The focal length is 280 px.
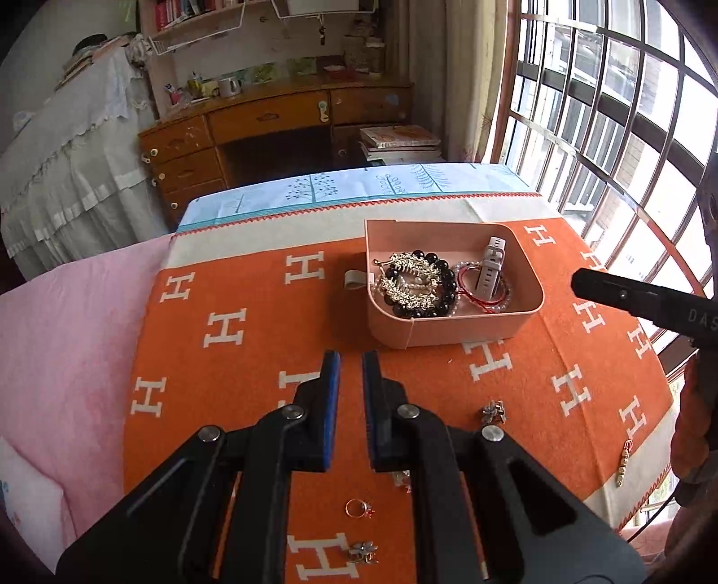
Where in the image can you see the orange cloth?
[224, 359]

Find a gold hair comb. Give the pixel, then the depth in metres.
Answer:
(411,279), 0.295 metres

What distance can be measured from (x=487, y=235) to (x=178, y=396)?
1.275 feet

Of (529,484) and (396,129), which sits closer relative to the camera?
(529,484)

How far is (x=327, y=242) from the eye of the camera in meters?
0.35

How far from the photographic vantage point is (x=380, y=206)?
395 mm

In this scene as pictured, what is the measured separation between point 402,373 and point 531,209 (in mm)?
372

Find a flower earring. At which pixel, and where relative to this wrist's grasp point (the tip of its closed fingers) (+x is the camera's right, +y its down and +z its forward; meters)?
(493, 411), offset (0.118, 0.073, 0.059)

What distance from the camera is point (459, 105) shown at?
0.65m

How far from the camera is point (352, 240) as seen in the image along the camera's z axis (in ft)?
1.15

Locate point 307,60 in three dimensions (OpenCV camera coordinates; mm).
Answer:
(-248, -1217, 1146)

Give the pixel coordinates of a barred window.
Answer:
(628, 134)

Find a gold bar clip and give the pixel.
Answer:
(623, 462)

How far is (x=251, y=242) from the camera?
1.170ft

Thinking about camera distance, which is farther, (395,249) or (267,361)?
(395,249)

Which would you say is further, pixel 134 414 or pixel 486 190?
pixel 486 190

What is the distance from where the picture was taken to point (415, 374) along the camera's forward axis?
0.762 ft

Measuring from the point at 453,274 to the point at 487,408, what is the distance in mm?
146

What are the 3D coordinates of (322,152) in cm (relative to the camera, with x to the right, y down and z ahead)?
(-15.3, -66.1, 129.8)

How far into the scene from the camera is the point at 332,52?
1.12 m

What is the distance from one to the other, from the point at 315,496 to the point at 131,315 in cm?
51.6

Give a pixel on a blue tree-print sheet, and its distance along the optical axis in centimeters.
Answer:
(359, 189), 43.4 centimeters

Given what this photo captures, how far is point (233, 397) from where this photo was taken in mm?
221
